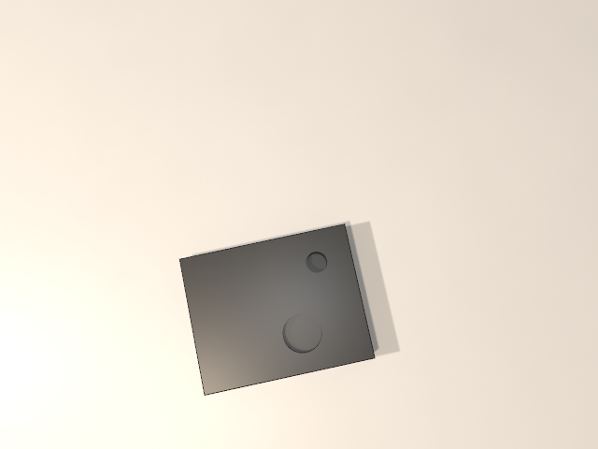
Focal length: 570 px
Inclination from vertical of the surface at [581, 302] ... 90°
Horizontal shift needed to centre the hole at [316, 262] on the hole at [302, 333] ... 32 mm
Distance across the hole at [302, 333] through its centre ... 18 mm
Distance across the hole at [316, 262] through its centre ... 10 mm
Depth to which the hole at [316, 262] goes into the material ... 12 mm
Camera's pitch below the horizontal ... 82°
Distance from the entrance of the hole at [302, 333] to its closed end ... 5 mm
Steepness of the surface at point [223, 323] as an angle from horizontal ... 0°
